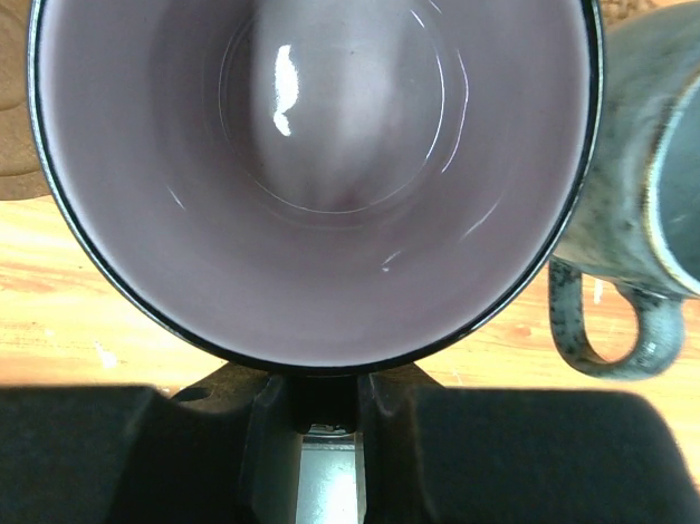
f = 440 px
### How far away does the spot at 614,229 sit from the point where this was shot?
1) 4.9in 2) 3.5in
1)

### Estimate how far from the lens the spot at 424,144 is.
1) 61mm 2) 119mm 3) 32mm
2)

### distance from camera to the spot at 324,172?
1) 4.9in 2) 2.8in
1)

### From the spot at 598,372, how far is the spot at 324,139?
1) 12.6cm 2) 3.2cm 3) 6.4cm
1)

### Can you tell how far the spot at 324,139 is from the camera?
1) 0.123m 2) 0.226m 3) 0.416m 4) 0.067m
1)

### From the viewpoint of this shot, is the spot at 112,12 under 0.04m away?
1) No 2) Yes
1)

